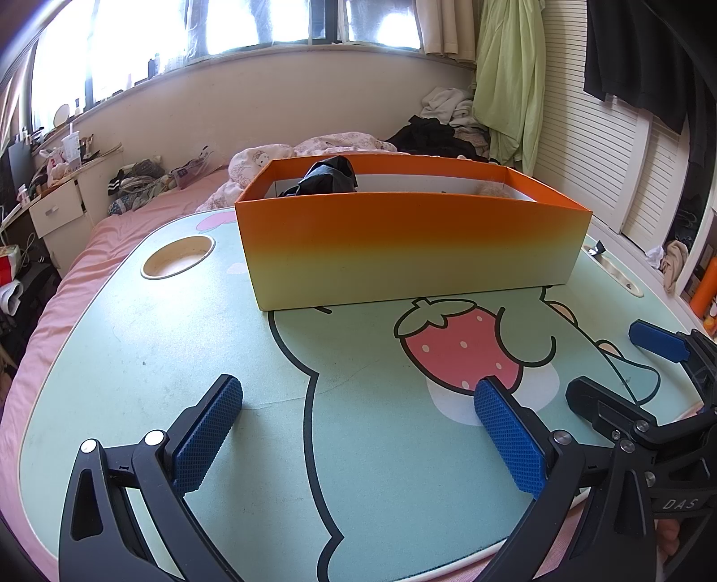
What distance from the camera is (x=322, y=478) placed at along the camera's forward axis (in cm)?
9.2

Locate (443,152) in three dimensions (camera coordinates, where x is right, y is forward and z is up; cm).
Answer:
(35.5, 96.2, 60.4)

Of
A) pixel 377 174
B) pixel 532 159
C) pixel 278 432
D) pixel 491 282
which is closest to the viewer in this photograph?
pixel 278 432

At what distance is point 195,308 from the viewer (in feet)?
0.56

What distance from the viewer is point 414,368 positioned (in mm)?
133

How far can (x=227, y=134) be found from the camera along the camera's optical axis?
1.02 meters

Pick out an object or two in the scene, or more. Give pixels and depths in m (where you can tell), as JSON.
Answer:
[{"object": "pink bed", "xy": [88, 253]}, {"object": "lap table", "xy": [188, 340], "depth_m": 0.148}, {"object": "orange-to-yellow box", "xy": [403, 246], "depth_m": 0.145}]

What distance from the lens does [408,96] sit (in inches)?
42.36

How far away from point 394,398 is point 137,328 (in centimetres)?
18.2

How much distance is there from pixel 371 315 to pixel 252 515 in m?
0.12

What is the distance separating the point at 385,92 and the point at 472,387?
4.628 feet

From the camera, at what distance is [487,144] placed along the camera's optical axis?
3.381 feet

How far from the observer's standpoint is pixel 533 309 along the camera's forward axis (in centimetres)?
16.4

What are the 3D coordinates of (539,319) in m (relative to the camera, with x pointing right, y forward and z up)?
(0.123, 0.156, -0.012)

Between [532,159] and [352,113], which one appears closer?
[532,159]

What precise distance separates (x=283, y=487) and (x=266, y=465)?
12 mm

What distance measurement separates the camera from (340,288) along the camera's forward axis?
159 millimetres

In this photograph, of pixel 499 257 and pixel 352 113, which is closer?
pixel 499 257
